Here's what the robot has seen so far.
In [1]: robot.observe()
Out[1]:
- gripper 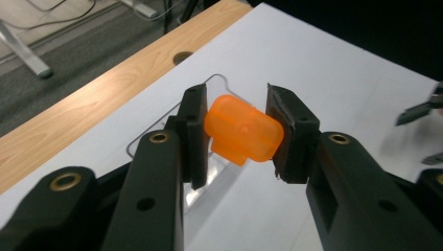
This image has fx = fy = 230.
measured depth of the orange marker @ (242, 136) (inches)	3.4
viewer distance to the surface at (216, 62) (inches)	16.3
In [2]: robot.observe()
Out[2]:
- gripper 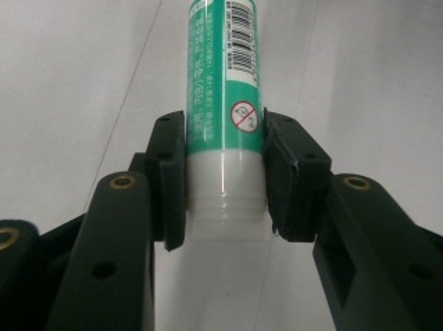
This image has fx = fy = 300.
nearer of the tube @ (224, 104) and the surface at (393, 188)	tube @ (224, 104)
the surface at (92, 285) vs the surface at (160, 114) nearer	surface at (92, 285)
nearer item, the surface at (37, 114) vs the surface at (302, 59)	surface at (37, 114)
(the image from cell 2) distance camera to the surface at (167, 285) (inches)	5.4
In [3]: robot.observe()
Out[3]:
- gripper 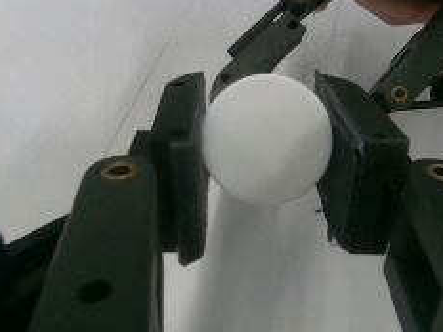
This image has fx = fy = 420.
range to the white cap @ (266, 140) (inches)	3.5
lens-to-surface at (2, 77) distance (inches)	7.9
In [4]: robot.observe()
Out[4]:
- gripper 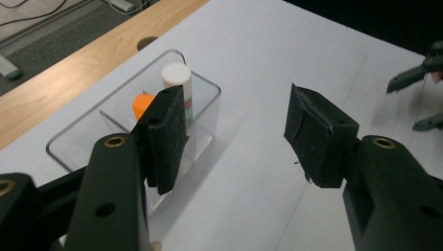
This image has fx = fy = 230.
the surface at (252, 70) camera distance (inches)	13.6
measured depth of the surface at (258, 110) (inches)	12.0
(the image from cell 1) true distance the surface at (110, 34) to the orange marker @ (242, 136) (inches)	66.4
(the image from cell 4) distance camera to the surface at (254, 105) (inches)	12.2
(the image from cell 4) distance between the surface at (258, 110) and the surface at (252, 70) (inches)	3.0
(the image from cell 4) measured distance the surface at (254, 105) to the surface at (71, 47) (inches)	55.7
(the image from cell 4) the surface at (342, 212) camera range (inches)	9.4
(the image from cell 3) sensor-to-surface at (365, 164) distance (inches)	3.1
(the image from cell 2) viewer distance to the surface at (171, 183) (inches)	3.0
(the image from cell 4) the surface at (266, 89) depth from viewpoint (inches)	12.9
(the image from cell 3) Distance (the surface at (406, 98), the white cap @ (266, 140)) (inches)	2.6
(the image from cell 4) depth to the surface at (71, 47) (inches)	51.3
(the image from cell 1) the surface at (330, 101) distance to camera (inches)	14.9
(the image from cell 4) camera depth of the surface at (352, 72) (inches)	14.1
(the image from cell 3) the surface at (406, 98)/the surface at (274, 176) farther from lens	surface at (406, 98)
